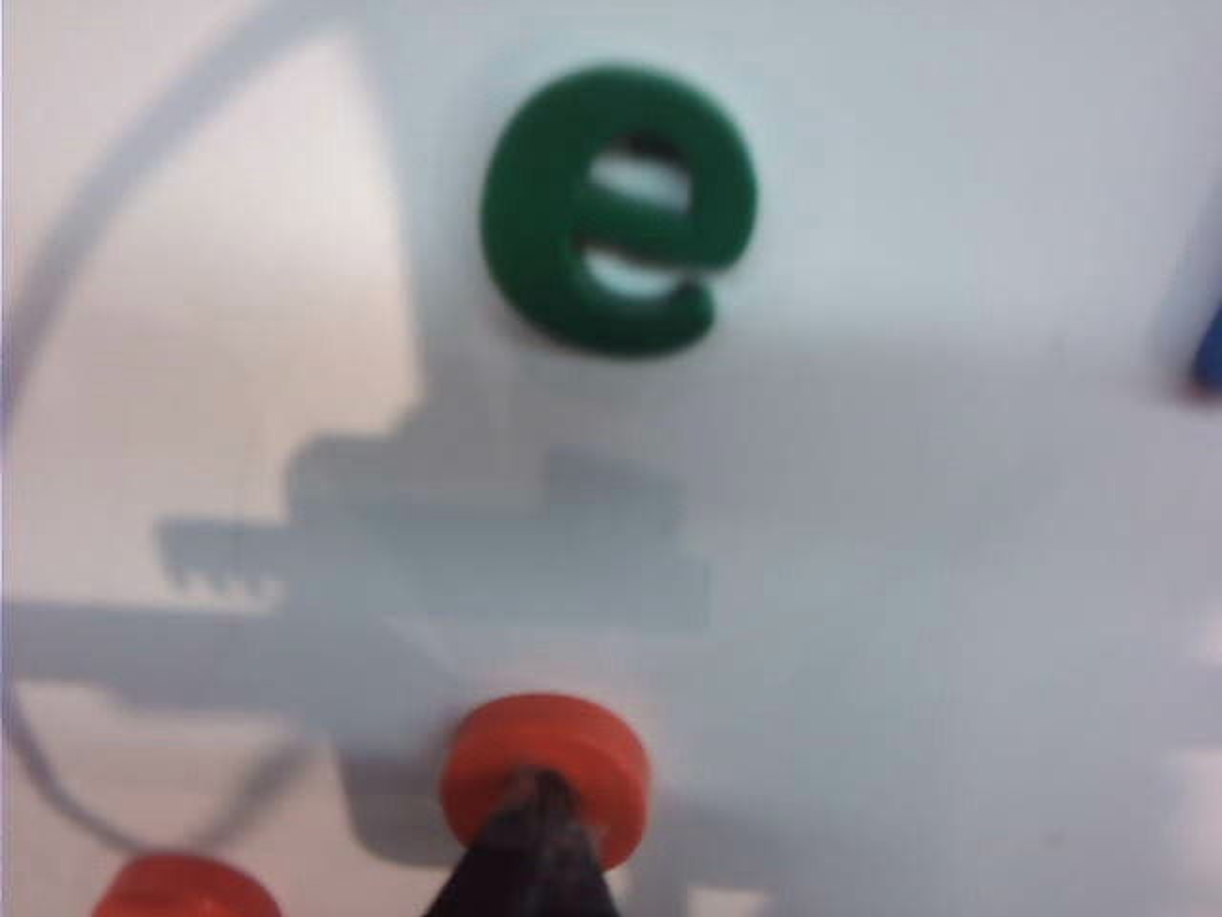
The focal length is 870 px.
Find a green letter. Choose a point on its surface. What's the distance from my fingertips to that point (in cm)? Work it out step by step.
Where the fingertips would meet: at (540, 794), depth ~ 9.6 cm
Green letter: at (545, 209), depth ~ 7.8 cm
Ahead = object depth - fingertip depth = 7.8 - 9.6 = -1.8 cm
Right of the fingertips ~ 0.2 cm
Down from the fingertips ~ -5.9 cm
Distance = sqrt(ahead**2 + right**2 + down**2) = sqrt((-1.8)**2 + 0.2**2 + (-5.9)**2) = 6.2 cm
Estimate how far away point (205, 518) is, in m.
0.09
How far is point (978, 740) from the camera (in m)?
0.10
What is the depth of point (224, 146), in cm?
7.8
